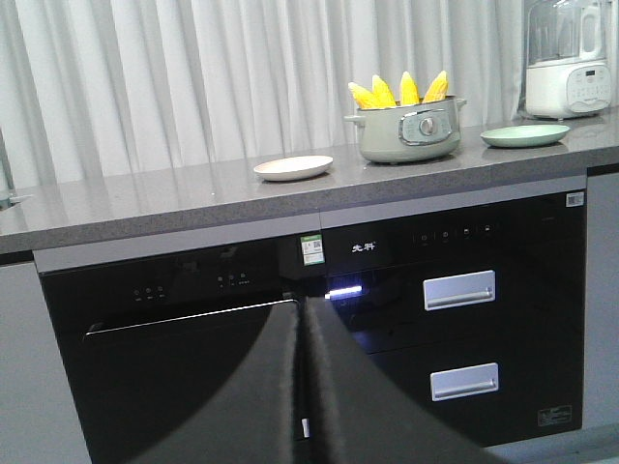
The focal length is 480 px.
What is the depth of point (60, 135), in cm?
156.0
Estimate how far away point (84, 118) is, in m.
1.57
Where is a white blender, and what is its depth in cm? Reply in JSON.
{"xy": [568, 72], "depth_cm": 142.7}
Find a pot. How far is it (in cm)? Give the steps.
Location: (411, 132)
Endpoints: (358, 139), (458, 124)
Apparent size = √((458 − 358)² + (139 − 124)²) = 101 px
Real size ≈ 23.3 cm
Depth = focal length × real size ÷ apparent size = 480 × 23.3 ÷ 101 = 110.7 cm
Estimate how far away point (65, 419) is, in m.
1.07
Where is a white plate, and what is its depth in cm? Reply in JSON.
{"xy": [540, 134], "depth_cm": 110.3}
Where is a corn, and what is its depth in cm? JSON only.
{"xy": [437, 91], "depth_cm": 118.8}
